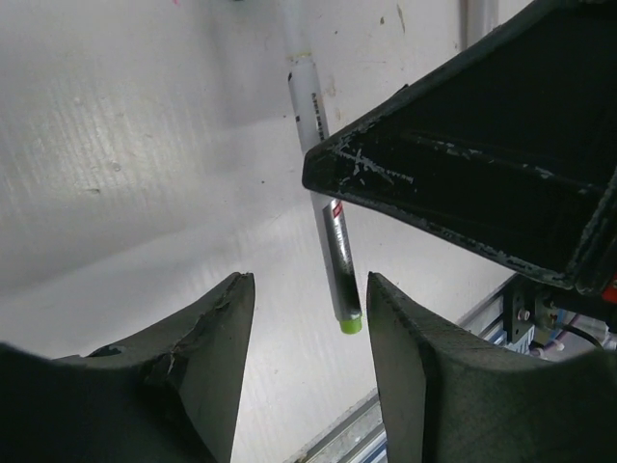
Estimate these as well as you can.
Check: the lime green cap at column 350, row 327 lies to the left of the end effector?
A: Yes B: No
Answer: B
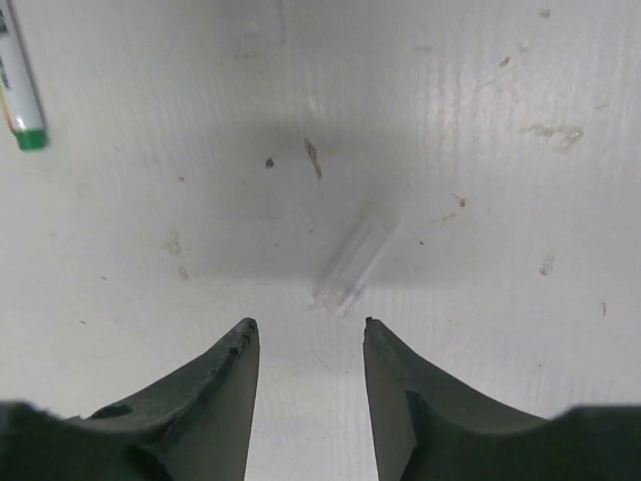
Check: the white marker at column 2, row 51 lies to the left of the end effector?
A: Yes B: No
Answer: A
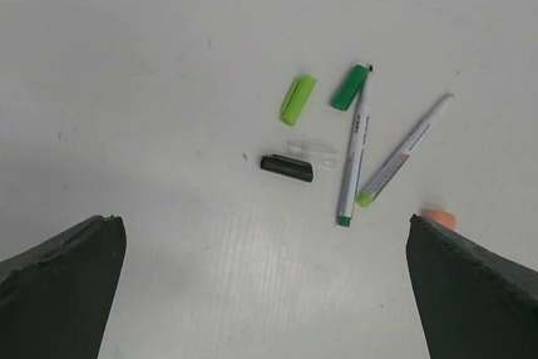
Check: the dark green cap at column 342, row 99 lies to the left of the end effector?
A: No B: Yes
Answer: A
